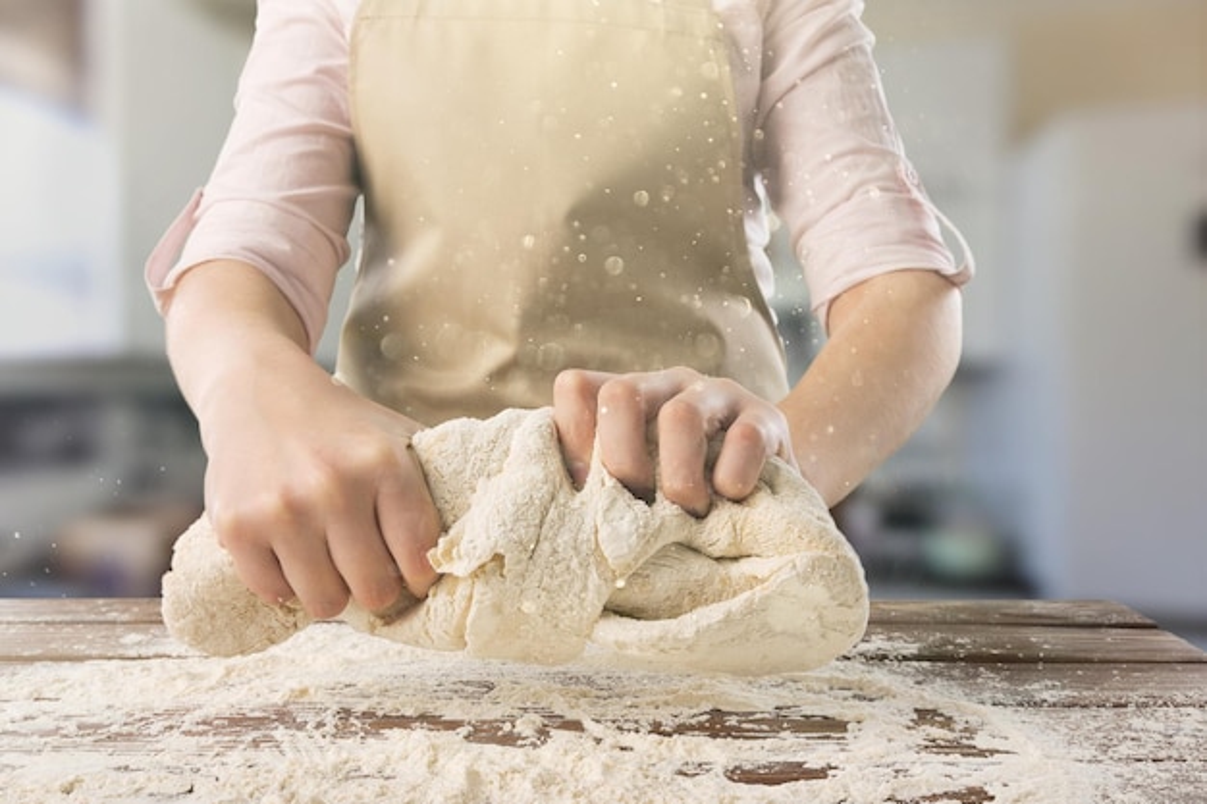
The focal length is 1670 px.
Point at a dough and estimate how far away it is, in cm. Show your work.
Position in the image: (575, 565)
Edges: (176, 565), (858, 571)
Size in the image = √((858 - 176)² + (571 - 565)²) = 682 px
Physical size ≈ 26.0 cm
Depth = focal length × physical size / size in the image = 1670 × 26.0 / 682 = 63.7 cm
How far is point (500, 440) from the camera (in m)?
0.671
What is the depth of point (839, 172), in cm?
90.4
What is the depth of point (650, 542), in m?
0.628
